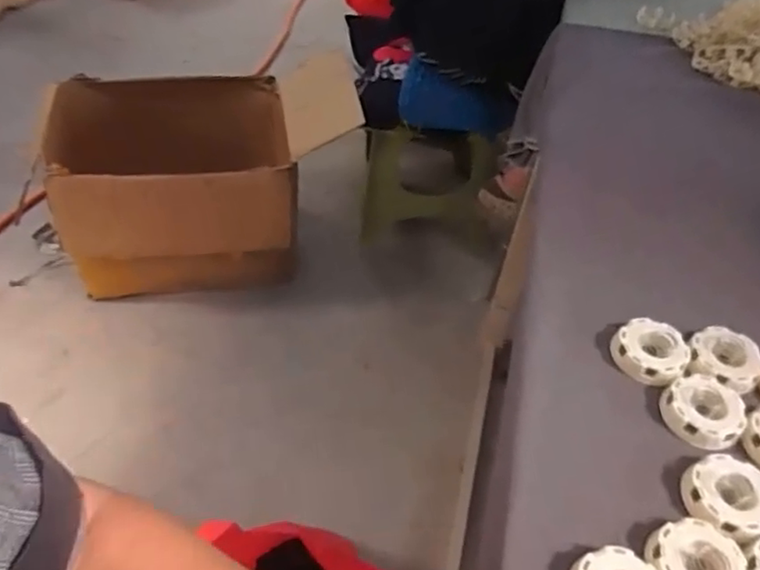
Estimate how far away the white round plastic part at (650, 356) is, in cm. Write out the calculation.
Edges: (609, 352), (691, 352)
Real size ≈ 7.8 cm
Size in pixels = 691 - 609 = 82 px
Focal length ≈ 630 px
Distance from the camera = focal length * real size / size in pixels = 630 * 7.8 / 82 = 59.9 cm
